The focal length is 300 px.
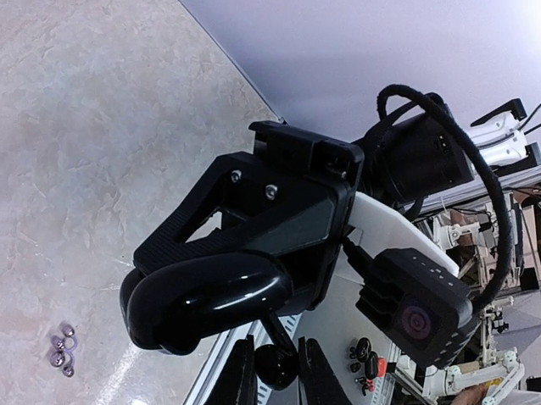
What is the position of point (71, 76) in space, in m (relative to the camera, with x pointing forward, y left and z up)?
(0.309, 0.260, 0.165)

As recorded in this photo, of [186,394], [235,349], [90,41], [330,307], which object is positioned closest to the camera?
[235,349]

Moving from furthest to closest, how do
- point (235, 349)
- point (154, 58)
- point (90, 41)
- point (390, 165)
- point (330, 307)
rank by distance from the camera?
point (330, 307), point (154, 58), point (90, 41), point (390, 165), point (235, 349)

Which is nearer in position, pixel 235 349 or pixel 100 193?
pixel 235 349

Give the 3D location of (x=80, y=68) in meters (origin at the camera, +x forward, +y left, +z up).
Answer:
(0.319, 0.256, 0.181)

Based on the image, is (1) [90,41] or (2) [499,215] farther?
(1) [90,41]

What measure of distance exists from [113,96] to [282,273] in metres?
0.376

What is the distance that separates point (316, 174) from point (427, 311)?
0.251 ft

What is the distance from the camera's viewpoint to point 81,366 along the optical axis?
0.236 m

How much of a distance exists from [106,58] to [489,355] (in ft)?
11.584

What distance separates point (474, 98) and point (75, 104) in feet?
2.312

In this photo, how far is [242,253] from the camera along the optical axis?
92 mm

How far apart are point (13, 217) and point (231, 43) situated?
1.814ft

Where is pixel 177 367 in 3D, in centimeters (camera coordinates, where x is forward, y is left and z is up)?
(31.3, 11.2, -19.9)

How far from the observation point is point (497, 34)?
1.285 feet

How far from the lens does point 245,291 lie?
0.277 ft

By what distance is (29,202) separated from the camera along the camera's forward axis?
9.65 inches

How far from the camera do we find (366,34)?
49.8 centimetres

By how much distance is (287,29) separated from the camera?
544mm

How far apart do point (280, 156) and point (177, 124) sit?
1.068ft

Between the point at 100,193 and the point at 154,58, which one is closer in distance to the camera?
the point at 100,193

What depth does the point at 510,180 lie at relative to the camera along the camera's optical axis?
21.34 inches

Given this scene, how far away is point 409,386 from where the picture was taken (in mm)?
722
